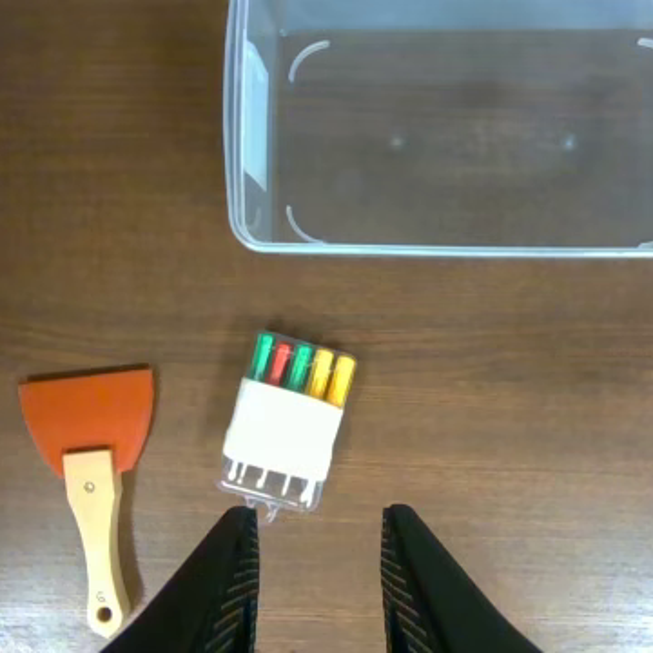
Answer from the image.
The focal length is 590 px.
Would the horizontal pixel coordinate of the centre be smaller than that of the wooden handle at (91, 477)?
No
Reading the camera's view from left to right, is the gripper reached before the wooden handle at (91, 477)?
No
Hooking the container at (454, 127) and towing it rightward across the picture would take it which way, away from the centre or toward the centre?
Away from the centre
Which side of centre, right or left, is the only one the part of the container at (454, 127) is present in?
Right
